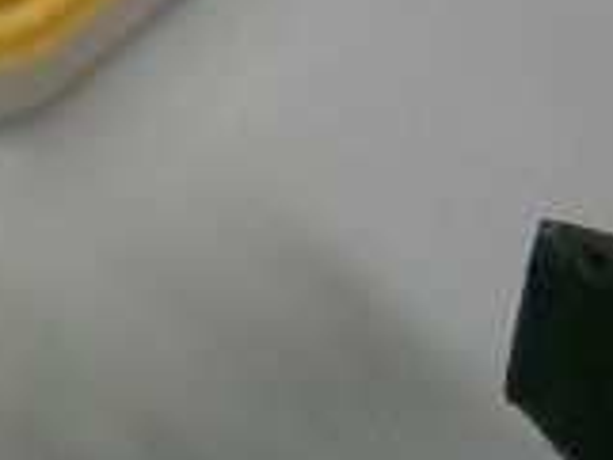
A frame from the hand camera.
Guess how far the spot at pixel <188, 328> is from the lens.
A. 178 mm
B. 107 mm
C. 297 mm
A. 178 mm
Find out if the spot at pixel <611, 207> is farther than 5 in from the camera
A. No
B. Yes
B. Yes
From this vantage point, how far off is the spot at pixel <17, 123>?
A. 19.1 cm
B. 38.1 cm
A. 19.1 cm
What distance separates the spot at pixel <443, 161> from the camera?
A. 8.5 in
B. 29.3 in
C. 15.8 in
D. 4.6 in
A. 8.5 in
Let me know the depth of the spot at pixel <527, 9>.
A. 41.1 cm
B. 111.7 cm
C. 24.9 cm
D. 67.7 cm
C. 24.9 cm
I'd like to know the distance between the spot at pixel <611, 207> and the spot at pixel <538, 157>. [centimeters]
2.0 cm
